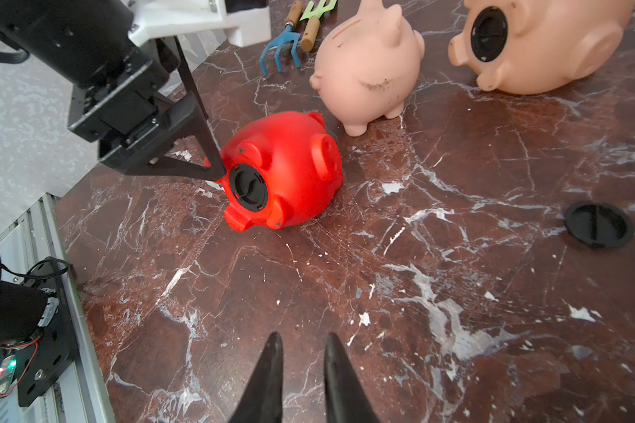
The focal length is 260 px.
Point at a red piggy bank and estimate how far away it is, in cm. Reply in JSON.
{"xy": [292, 180], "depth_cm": 21.1}
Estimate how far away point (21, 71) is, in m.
0.459
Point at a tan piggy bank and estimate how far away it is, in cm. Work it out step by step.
Position in the image: (369, 75)
Edge pixels: (330, 32), (407, 97)
Apparent span = sqrt((407 - 330)**2 + (97 - 32)**2) = 101 px
Physical span ~ 10.5 cm
Distance = focal length * physical span / apparent span = 260 * 10.5 / 101 = 27.0 cm
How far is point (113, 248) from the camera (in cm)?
37.7
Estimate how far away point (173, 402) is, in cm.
23.6
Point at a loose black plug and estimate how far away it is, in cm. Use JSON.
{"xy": [598, 224], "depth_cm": 18.9}
